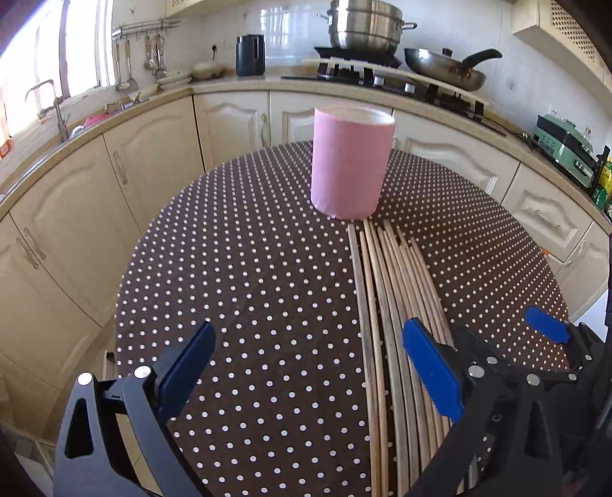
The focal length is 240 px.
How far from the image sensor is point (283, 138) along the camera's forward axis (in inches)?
29.59

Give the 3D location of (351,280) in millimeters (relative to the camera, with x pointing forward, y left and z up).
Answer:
(200, -37, -21)

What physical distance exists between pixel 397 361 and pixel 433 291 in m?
0.08

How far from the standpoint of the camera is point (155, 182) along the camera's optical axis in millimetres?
788

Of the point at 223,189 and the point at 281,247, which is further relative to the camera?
the point at 223,189

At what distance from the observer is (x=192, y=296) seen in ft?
0.59

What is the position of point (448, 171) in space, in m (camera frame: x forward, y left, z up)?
(0.376, -0.270, 0.162)

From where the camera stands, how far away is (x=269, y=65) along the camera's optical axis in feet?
3.47

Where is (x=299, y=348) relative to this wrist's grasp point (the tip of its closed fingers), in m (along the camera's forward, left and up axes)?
(0.026, 0.006, -0.030)

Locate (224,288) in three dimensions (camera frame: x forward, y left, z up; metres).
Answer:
(0.186, 0.069, -0.027)

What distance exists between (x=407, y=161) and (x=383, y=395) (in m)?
0.39

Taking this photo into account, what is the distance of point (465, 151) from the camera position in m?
0.50

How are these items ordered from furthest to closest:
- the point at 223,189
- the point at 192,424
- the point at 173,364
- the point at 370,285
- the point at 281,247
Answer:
the point at 223,189
the point at 281,247
the point at 370,285
the point at 192,424
the point at 173,364

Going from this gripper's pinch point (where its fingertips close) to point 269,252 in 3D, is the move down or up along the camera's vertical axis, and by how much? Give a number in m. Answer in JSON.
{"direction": "up", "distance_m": 0.038}

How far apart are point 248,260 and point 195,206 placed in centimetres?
11.8

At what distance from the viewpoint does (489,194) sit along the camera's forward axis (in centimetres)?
53.6

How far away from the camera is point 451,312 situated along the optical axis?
17.7 cm

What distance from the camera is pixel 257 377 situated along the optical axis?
0.14m

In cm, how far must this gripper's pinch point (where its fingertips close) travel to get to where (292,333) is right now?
4.1

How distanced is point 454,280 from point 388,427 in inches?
6.05

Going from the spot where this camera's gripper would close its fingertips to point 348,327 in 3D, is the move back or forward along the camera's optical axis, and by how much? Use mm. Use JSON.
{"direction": "forward", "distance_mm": 38}

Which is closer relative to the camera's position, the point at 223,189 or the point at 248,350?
the point at 248,350

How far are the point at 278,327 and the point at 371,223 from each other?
14.7 centimetres

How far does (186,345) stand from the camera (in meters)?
0.08

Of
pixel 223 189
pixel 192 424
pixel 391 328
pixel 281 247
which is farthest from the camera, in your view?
pixel 223 189

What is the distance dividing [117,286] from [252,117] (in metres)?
0.88

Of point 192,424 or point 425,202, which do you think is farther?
point 425,202
